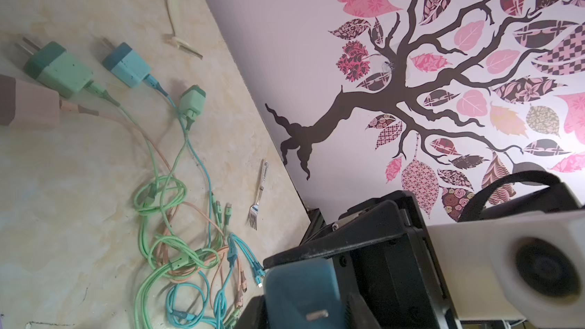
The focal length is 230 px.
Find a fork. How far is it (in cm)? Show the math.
Pixel: (252, 216)
Opposite edges: (251, 227), (264, 159)
Apparent size = √((264 − 251)² + (227 − 159)²) = 69 px
Actual size ≈ 16.5 cm
Depth = focal length × actual size / apparent size = 230 × 16.5 / 69 = 55.0 cm
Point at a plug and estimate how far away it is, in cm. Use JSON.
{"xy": [53, 66], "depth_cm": 25.9}
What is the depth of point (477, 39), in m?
0.499
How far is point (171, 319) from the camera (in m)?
0.308
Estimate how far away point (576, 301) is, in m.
0.076
